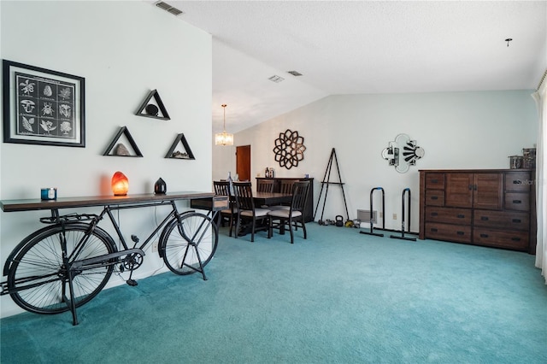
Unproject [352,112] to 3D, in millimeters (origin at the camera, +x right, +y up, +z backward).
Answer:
(1634, 1439, -5895)

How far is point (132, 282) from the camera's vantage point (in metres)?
2.64

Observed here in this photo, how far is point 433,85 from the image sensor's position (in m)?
4.59

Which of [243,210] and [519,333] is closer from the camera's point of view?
[519,333]

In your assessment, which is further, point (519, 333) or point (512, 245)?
point (512, 245)

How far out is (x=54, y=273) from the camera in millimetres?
2268

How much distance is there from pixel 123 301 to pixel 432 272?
3.12 metres

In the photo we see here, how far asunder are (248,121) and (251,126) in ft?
1.06

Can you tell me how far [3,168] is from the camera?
2.10m

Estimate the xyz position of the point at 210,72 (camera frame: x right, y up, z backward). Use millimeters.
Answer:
(-774, 1353, -3516)

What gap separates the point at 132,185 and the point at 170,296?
114 centimetres

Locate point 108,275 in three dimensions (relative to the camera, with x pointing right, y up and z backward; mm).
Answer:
(-1424, -810, -2469)

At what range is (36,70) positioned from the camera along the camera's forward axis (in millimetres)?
2215

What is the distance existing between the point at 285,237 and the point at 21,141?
357 centimetres

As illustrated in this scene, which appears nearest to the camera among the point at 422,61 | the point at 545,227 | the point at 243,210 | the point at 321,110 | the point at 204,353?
the point at 204,353

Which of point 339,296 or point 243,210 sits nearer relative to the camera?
point 339,296

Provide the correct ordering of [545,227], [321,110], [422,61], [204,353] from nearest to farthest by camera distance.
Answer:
1. [204,353]
2. [545,227]
3. [422,61]
4. [321,110]

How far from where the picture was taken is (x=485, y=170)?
4.18m

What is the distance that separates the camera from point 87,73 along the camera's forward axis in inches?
98.3

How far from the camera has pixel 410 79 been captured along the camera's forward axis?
4426mm

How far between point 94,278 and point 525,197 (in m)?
5.32

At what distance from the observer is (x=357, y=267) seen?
10.9 ft

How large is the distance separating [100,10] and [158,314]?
2.65 metres
